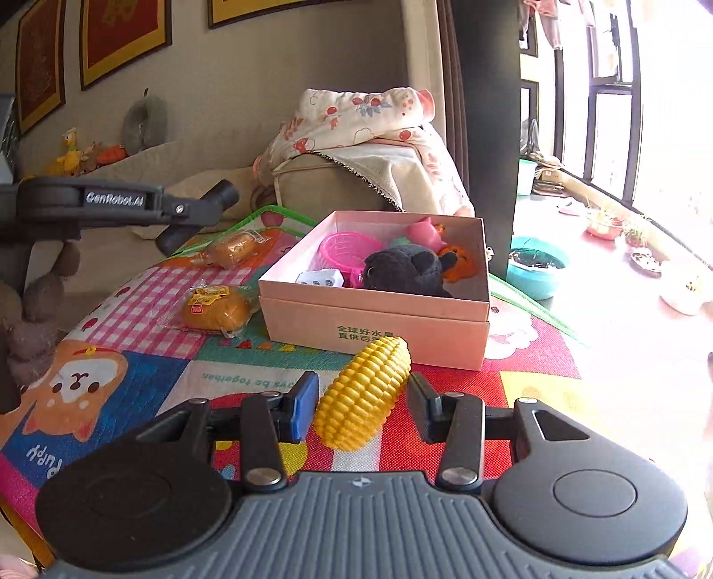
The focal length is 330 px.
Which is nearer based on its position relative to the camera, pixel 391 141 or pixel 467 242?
pixel 467 242

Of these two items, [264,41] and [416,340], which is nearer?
[416,340]

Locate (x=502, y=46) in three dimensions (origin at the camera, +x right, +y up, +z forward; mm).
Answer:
(444, 797, 744)

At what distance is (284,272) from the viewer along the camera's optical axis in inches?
12.90

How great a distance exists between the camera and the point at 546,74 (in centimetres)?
252.5

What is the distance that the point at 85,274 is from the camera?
0.743 meters

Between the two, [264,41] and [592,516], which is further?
[264,41]

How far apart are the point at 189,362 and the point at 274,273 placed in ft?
0.413

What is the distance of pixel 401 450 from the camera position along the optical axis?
209mm

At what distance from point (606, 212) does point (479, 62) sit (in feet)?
6.313

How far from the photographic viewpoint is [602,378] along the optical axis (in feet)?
0.869

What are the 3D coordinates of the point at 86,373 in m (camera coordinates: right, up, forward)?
(-0.315, -0.084, 0.277)

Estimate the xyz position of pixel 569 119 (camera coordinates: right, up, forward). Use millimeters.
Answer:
(2197, 1914, 2608)

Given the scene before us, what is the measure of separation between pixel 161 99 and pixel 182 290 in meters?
1.332

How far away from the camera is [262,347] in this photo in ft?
1.028

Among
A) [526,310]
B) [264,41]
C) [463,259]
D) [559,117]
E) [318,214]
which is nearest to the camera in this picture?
[526,310]

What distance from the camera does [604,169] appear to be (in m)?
2.222

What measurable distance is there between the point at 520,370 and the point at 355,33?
53.11 inches

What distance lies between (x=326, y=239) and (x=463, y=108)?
0.676m

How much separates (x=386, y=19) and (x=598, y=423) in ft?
4.647

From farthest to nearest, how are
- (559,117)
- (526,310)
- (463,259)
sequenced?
(559,117)
(463,259)
(526,310)

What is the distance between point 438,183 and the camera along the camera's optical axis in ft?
1.876

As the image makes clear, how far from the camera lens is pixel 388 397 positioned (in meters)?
0.117
